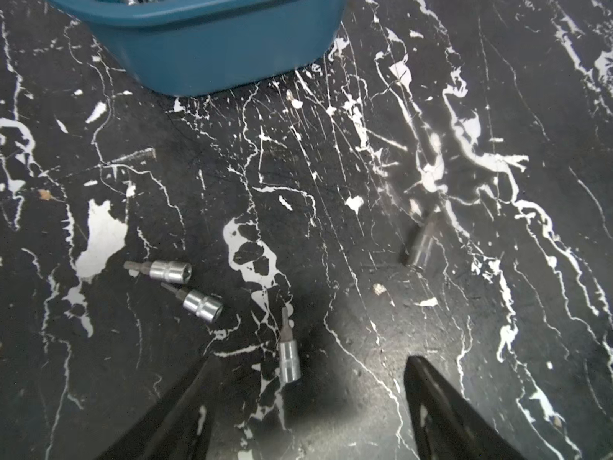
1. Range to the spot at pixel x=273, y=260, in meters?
0.150 m
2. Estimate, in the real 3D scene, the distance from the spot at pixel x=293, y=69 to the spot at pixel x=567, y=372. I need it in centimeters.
24.7 cm
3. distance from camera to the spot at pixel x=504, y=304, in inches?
6.1 in
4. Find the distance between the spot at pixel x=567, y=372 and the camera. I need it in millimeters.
150 mm
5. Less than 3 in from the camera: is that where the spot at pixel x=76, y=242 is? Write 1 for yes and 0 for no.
0
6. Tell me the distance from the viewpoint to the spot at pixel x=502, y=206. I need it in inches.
6.5 in
